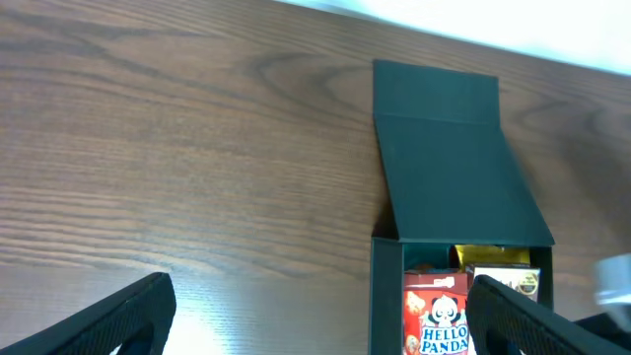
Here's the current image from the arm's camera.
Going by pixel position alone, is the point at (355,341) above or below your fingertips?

below

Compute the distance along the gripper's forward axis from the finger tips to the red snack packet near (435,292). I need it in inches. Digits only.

6.8

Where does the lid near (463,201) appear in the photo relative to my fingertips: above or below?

above

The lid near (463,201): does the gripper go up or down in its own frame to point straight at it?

down

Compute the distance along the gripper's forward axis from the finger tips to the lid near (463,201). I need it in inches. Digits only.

10.2

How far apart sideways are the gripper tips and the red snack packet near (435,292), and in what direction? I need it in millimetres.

right 121

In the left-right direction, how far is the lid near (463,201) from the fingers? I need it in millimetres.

right 174

